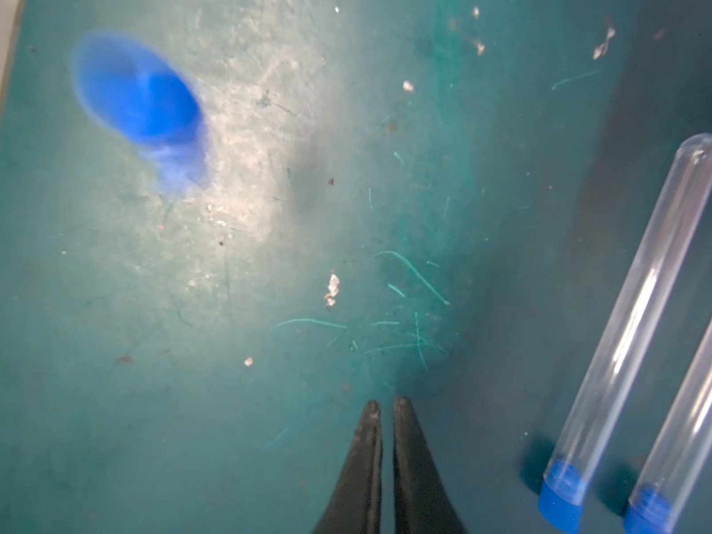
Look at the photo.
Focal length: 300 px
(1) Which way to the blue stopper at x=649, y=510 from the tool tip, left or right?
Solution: right
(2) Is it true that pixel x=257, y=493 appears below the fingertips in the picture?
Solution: yes
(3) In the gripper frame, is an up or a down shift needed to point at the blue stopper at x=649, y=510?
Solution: down
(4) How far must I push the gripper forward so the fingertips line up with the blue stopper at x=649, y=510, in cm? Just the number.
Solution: 1.3
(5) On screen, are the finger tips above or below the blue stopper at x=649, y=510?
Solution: above
